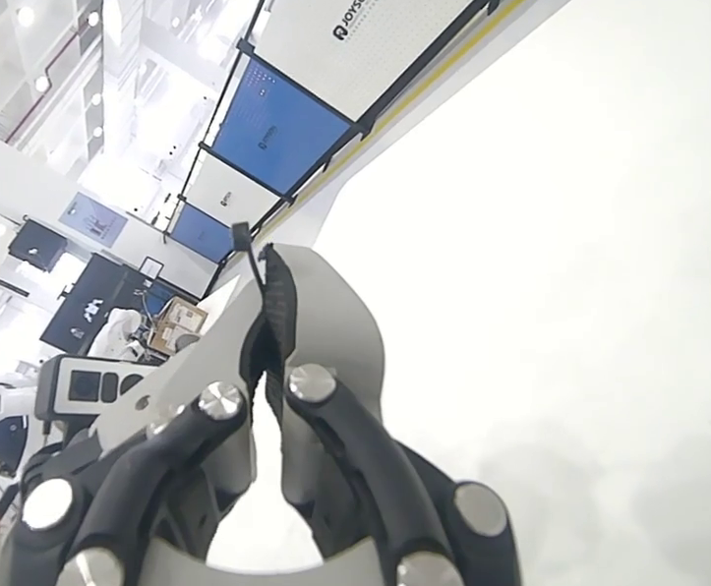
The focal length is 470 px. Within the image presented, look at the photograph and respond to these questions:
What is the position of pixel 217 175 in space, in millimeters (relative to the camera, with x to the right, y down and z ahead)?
(-1315, -1137, 4076)

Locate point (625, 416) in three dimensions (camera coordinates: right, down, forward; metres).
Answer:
(0.108, 0.050, 0.208)

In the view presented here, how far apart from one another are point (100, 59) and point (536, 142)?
7.421 m

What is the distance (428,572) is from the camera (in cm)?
7.2

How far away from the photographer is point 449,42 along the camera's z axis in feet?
8.323

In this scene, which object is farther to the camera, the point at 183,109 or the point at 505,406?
the point at 183,109

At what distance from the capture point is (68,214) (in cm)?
465.0

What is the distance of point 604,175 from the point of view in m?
0.284

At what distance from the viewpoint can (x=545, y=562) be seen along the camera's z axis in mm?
202

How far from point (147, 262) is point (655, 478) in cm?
558.3

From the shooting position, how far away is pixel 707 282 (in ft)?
0.691

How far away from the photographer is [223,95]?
3.274 m

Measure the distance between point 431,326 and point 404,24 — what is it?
2605 millimetres

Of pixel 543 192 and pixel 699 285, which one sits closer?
pixel 699 285

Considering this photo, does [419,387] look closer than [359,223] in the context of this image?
Yes

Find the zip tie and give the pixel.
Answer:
(243, 246)

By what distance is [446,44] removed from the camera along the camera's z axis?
254.1 cm

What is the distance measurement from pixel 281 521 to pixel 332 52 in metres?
2.891
